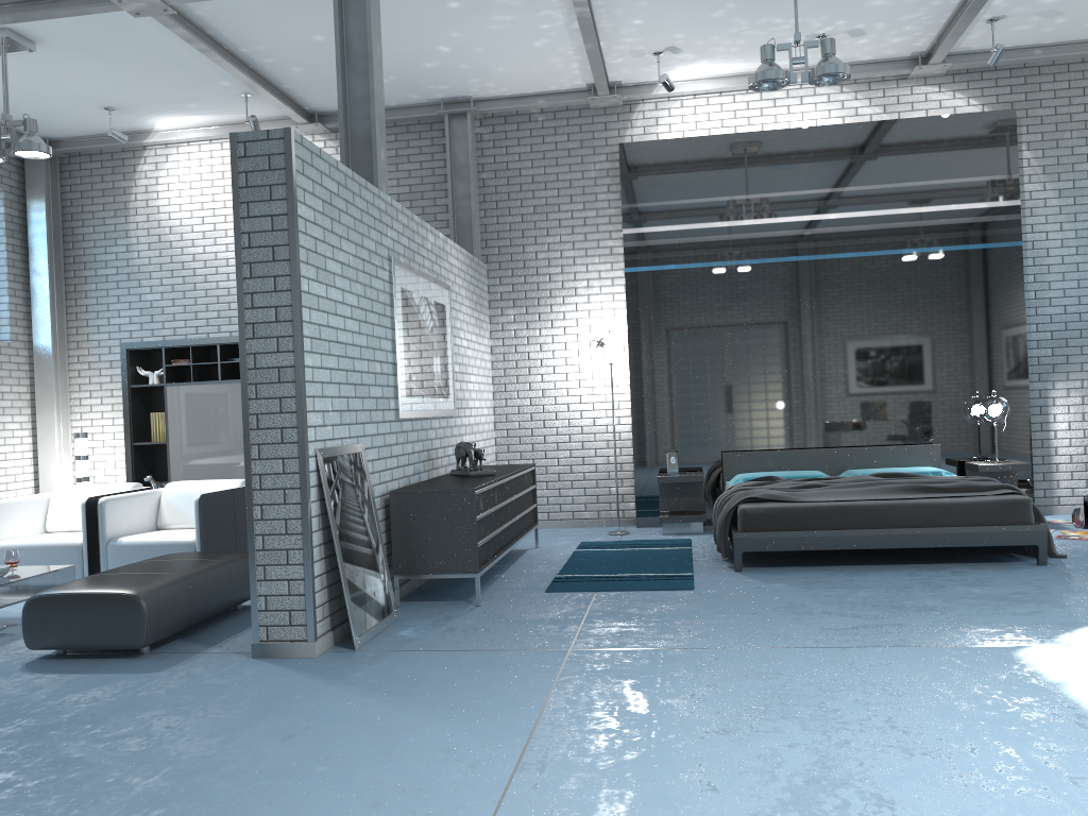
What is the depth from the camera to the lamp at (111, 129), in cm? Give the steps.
Edges: (104, 106), (121, 142)
Actual size across the line of sight ≈ 35.8 cm
Size in the image = sqrt((121 - 104)^2 + (142 - 106)^2) = 40 px
Focal length ≈ 940 px
Depth = focal length * actual size / size in the image = 940 * 35.8 / 40 = 841.3 cm
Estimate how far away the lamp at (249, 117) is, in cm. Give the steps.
Edges: (244, 92), (253, 131)
Actual size across the line of sight ≈ 35.4 cm
Size in the image = sqrt((253 - 244)^2 + (131 - 92)^2) = 40 px
Depth = focal length * actual size / size in the image = 940 * 35.4 / 40 = 831.9 cm
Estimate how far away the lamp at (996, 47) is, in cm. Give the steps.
Edges: (993, 16), (993, 66)
Actual size across the line of sight ≈ 39.3 cm
Size in the image = 66 - 16 = 50 px
Depth = focal length * actual size / size in the image = 940 * 39.3 / 50 = 738.8 cm
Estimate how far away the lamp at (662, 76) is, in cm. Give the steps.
Edges: (656, 51), (669, 93)
Actual size across the line of sight ≈ 36.1 cm
Size in the image = sqrt((669 - 656)^2 + (93 - 51)^2) = 44 px
Depth = focal length * actual size / size in the image = 940 * 36.1 / 44 = 771.2 cm
